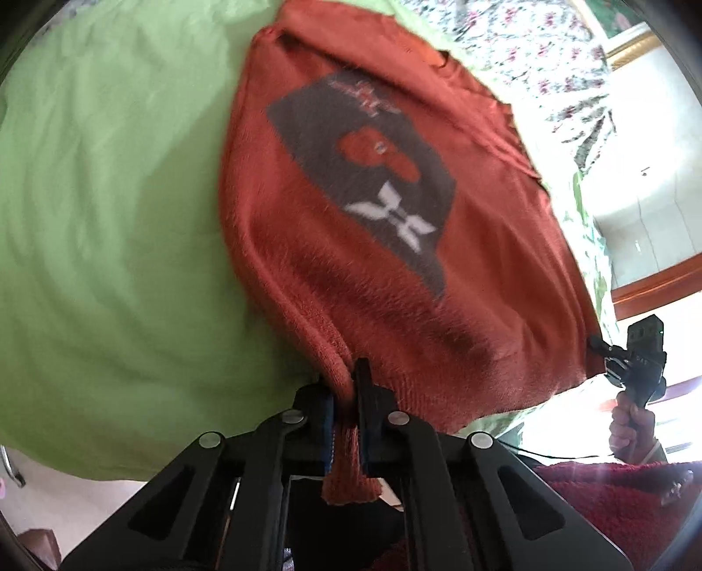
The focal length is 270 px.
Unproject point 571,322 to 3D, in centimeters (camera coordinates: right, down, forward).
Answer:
(25.8, 3.1, 23.0)

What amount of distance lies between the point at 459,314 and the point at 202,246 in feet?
0.450

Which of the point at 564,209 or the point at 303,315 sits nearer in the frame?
the point at 303,315

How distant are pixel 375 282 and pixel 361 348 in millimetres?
31

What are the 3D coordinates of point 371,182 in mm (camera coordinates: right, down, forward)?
(16, -69, 155)

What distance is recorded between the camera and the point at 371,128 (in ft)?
0.577

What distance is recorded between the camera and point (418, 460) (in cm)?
5.9

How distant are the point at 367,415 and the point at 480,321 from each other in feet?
0.350

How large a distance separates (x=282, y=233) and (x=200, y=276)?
4.1 cm

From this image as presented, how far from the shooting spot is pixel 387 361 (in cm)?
12.6

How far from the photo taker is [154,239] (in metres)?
0.094

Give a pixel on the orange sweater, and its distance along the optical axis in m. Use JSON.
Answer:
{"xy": [351, 272], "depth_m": 0.125}

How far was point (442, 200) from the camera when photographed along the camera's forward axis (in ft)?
0.624

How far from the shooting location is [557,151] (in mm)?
541

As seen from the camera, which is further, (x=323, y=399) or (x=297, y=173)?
(x=297, y=173)

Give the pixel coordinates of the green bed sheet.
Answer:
[110, 220]

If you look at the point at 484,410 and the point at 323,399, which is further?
the point at 484,410

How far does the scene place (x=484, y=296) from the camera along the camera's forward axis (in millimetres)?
176

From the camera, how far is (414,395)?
0.413 ft
